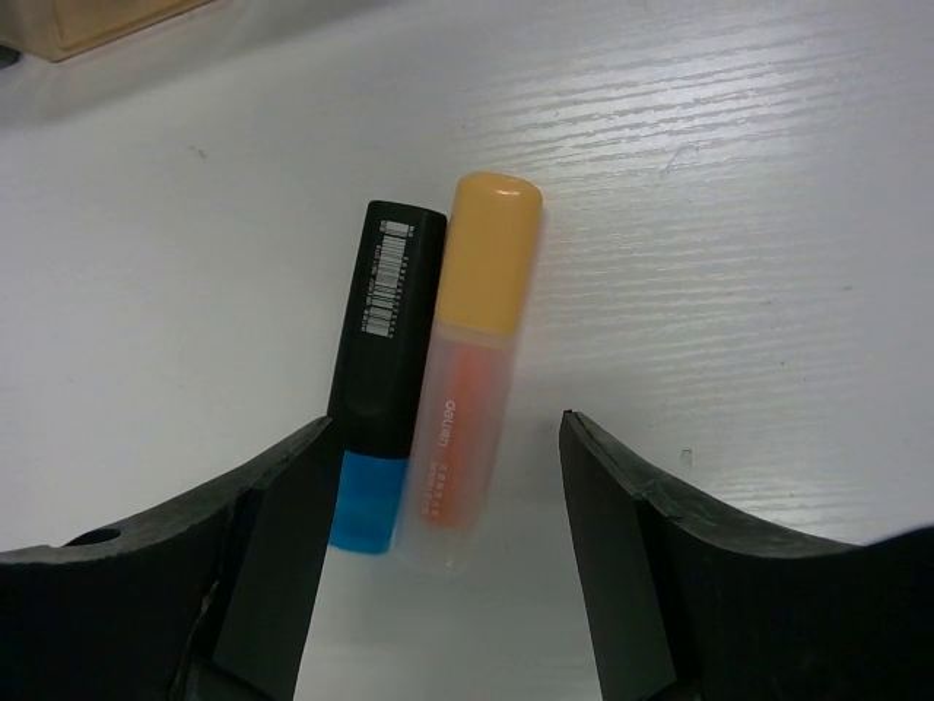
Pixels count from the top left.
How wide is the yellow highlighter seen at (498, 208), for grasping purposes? I'd estimate 24 mm.
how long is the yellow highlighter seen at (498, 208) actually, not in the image That's around 115 mm.
